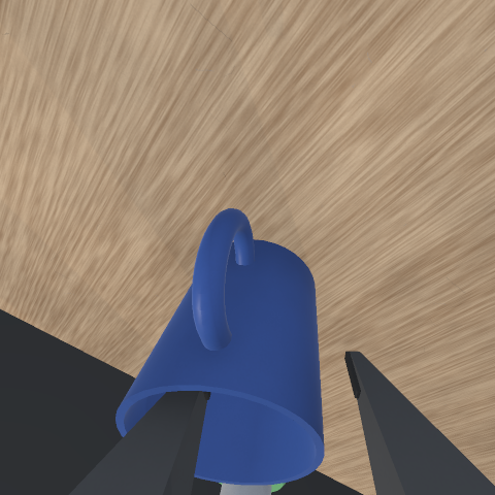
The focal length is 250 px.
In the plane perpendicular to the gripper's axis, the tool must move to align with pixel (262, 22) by 0.7 cm to the left and 11.9 cm up.
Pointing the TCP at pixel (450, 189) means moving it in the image up.
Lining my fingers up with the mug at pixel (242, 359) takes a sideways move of 1.3 cm to the left.
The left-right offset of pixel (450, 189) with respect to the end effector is 8.4 cm to the right.
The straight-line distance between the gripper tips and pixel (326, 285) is 6.8 cm.
